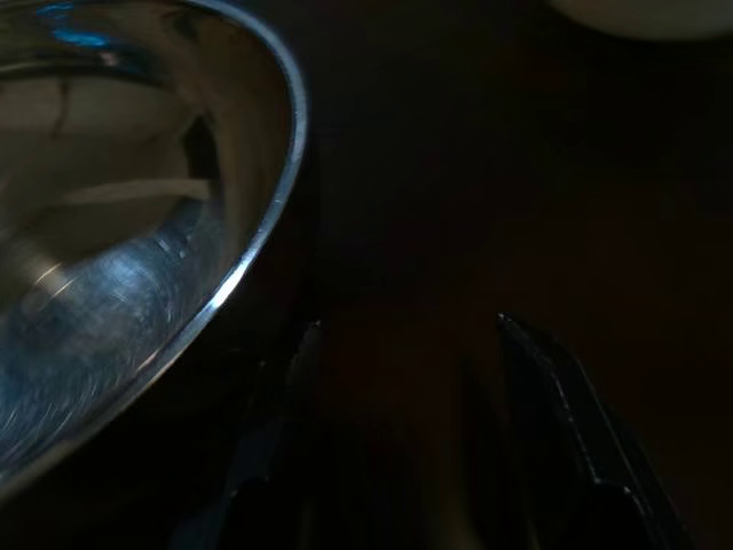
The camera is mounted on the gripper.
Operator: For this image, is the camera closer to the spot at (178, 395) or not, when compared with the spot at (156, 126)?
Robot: yes
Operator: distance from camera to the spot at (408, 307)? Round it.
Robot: Estimated at 12 cm.
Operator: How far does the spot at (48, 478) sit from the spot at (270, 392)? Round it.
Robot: Estimated: 3 cm.
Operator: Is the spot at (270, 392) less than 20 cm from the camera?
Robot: yes
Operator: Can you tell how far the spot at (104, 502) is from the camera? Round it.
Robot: It's roughly 8 cm from the lens.
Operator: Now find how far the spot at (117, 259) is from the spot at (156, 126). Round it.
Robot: The distance is about 4 cm.
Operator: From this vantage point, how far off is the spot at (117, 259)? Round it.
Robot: Roughly 14 cm from the viewpoint.
